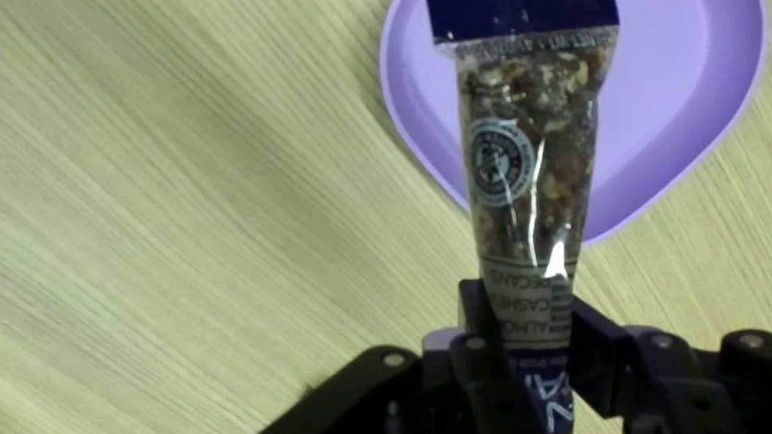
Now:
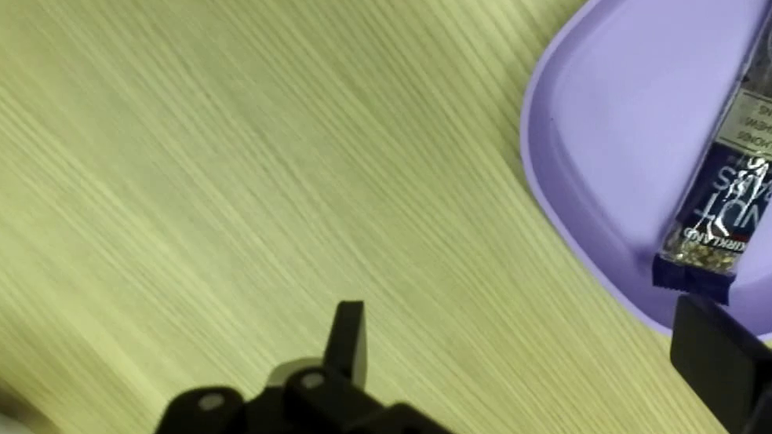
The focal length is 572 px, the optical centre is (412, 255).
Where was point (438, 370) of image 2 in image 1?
[326, 319]
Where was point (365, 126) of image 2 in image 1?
[227, 83]
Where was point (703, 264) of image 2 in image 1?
hidden
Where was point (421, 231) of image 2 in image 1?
[295, 183]
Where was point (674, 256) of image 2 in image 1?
hidden
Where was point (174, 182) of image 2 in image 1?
[18, 158]
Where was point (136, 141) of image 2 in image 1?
out of view
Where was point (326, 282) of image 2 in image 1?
[204, 247]
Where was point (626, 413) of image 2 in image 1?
hidden
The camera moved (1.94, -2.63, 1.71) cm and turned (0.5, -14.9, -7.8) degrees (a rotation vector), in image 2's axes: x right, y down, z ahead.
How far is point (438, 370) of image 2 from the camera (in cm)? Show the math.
Same point in image 1: (326, 319)
Lens distortion: small
Without the rotation = (326, 319) rotated by (-0.5, 14.9, 7.8) degrees = (467, 322)
Parallax in y = 322 - 370 = -48 px
Pixels from centre = 322 - 255 = 67 px
Depth = (focal length * move down - pixels from centre * move ahead) / parallax = (572 * (-2.63) - 67 * 1.71) / (-48) = (-1504.36 - 114.57) / (-48) = -1618.93 / (-48) = 33.7 cm
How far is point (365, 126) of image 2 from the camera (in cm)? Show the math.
Same point in image 1: (227, 83)
Lens distortion: small
Without the rotation = (227, 83) rotated by (-0.5, 14.9, 7.8) degrees = (405, 83)
Parallax in y = 83 - 126 = -43 px
Pixels from centre = 83 - 255 = -172 px
Depth = (focal length * move down - pixels from centre * move ahead) / parallax = (572 * (-2.63) - (-172) * 1.71) / (-43) = (-1504.36 - (-294.12)) / (-43) = -1210.24 / (-43) = 28.1 cm
